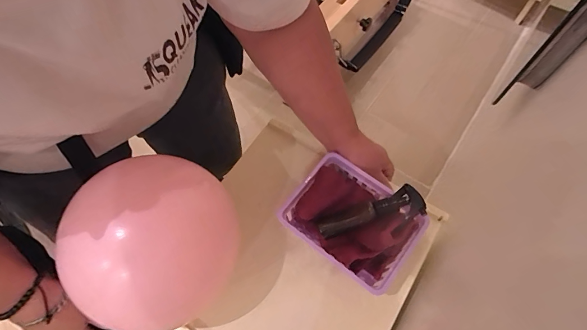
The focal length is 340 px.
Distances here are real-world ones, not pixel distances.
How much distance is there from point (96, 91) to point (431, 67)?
121.6 centimetres

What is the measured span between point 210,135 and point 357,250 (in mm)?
286

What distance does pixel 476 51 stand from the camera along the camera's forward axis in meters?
1.270

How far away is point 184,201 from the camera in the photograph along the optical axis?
0.345 meters

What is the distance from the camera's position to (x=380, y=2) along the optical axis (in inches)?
47.69

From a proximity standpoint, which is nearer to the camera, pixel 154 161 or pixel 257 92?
pixel 154 161

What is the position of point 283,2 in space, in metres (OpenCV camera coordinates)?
(-0.009, -0.147, 0.308)

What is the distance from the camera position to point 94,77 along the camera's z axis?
0.774 ft

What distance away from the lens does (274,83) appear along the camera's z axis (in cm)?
41.8

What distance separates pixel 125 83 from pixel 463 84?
3.949ft

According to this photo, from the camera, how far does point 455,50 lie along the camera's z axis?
1273mm

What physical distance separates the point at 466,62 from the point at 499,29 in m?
0.216

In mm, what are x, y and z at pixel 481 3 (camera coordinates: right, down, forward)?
(774, -665, 1409)

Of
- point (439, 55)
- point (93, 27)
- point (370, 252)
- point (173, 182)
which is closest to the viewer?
point (93, 27)

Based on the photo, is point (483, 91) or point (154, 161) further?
point (483, 91)

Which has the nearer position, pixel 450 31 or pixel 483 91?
pixel 483 91

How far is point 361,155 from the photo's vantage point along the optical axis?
455 millimetres

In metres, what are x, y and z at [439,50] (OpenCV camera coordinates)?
(0.545, -0.428, 1.273)

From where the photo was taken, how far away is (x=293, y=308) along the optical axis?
43.1 cm

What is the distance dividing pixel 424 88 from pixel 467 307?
0.721 m

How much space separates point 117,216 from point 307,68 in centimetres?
24.5

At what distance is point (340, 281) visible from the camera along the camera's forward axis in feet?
1.453

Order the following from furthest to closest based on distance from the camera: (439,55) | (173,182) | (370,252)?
1. (439,55)
2. (370,252)
3. (173,182)
